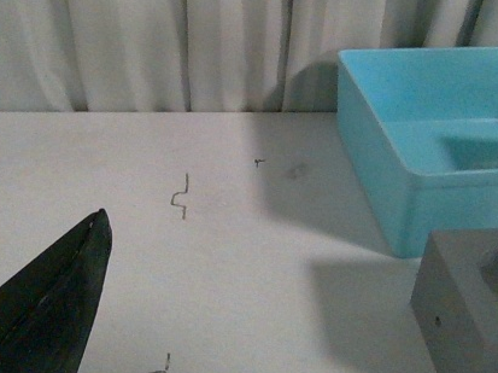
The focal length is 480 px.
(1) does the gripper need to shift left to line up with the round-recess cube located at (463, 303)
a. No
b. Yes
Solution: a
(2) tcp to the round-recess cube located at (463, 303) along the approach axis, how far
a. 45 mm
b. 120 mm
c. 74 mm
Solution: b
